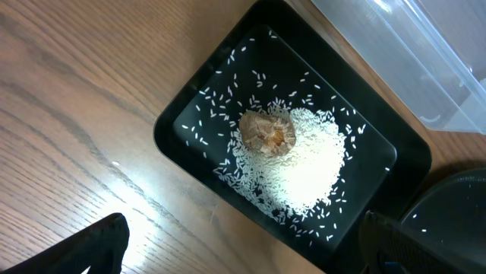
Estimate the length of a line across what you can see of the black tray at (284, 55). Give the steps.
Physical size ≈ 29.0 cm
Opposite edges: (205, 63), (400, 215)
Apparent size = √((400 − 205)² + (215 − 63)²) = 247 px
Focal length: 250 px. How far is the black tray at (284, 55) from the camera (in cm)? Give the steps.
Distance from the camera = focal length × physical size / apparent size = 250 × 29.0 / 247 = 29.4 cm
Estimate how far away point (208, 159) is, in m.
0.268
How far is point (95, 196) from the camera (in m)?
0.248
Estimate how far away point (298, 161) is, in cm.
29.0
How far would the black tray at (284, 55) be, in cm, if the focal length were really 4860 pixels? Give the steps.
Distance from the camera = focal length × physical size / apparent size = 4860 × 29.0 / 247 = 570.6 cm
